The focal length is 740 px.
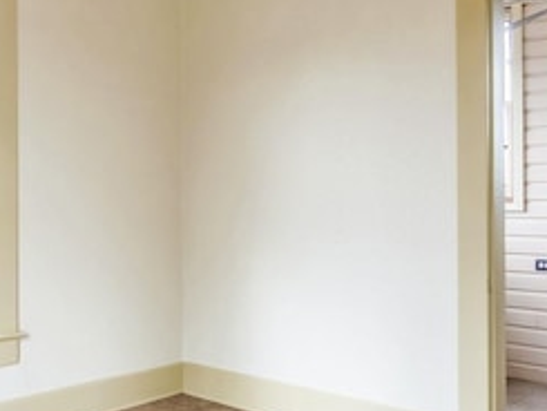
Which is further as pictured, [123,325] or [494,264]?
[123,325]

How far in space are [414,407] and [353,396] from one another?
1.18 feet

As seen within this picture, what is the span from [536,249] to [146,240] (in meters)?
2.97

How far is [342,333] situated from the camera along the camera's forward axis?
167 inches

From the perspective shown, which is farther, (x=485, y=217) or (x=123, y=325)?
(x=123, y=325)

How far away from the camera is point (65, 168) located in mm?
4257

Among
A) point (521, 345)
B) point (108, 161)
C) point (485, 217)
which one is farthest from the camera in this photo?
point (521, 345)

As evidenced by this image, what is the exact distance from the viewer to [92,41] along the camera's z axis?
441cm

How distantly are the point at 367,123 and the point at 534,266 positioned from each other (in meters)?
2.39

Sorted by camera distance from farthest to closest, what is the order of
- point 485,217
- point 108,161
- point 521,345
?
point 521,345 → point 108,161 → point 485,217

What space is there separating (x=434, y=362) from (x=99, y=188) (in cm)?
215

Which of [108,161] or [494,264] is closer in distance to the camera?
[494,264]

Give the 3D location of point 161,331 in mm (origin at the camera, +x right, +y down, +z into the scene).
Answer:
(-753, 842, 4884)

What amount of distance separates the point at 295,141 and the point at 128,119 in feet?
3.52

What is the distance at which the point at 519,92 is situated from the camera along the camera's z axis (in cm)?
590

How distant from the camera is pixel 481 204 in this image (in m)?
3.74

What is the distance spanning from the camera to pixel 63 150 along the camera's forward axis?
4.24 m

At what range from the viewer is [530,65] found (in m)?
5.89

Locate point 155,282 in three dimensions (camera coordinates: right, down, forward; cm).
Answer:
(-79, 51, 483)

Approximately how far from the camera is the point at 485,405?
3730mm

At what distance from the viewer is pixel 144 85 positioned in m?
4.75

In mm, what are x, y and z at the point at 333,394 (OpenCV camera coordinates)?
(324, 1069, 4270)

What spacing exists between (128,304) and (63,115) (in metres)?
1.27
